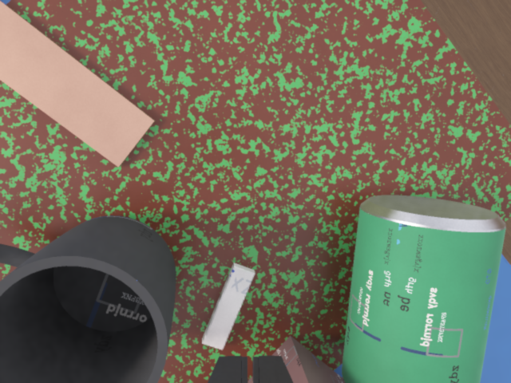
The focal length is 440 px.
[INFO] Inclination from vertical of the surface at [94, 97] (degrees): 90
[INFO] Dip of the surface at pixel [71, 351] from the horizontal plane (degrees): 88
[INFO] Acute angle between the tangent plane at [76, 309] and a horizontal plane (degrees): 0
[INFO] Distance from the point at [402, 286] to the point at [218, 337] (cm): 12
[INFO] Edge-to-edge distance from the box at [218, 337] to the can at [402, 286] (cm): 6
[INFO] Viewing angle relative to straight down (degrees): 11
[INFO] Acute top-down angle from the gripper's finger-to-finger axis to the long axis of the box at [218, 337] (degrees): 67
